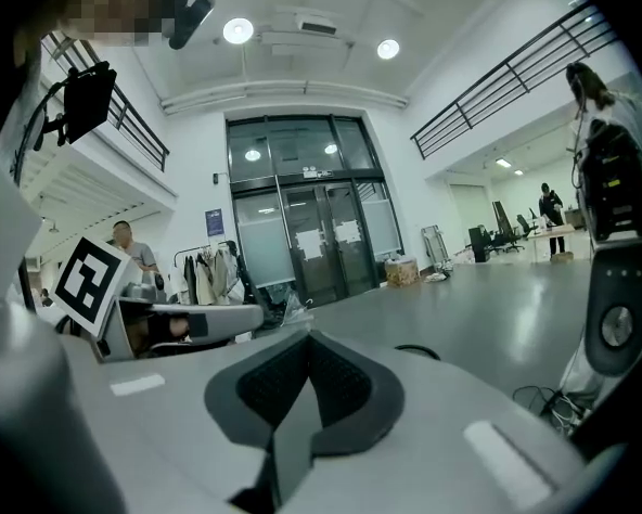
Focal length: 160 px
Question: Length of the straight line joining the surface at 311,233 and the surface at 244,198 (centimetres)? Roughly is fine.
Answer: roughly 148 centimetres

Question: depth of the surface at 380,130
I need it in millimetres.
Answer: roughly 3418 millimetres

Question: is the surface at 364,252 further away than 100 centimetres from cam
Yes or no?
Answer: yes

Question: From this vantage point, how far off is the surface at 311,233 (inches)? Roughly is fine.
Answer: roughly 125 inches

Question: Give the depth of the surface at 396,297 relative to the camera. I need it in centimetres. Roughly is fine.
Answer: roughly 270 centimetres

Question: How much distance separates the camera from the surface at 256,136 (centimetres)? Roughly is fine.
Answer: roughly 294 centimetres

